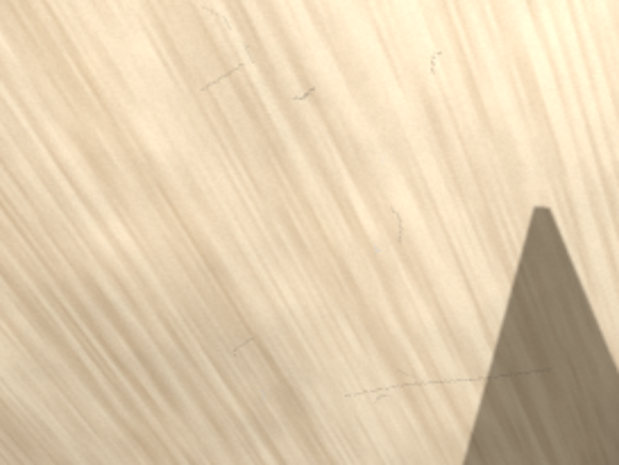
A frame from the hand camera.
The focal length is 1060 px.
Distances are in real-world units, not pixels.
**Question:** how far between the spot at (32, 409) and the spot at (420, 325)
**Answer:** 4.2 inches.

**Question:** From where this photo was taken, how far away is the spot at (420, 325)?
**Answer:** 10.6 inches.

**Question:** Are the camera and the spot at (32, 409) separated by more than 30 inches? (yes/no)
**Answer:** No.

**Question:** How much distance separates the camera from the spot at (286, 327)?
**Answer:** 10.5 inches.

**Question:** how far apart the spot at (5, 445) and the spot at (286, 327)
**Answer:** 3.5 inches.

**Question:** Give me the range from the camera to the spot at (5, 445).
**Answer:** 11.6 inches.

